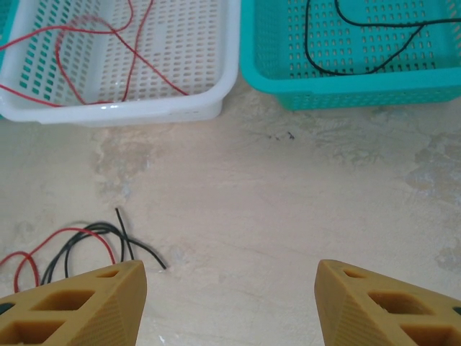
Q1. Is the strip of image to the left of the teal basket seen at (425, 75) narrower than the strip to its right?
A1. no

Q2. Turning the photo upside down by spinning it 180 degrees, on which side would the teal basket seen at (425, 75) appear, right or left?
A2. left

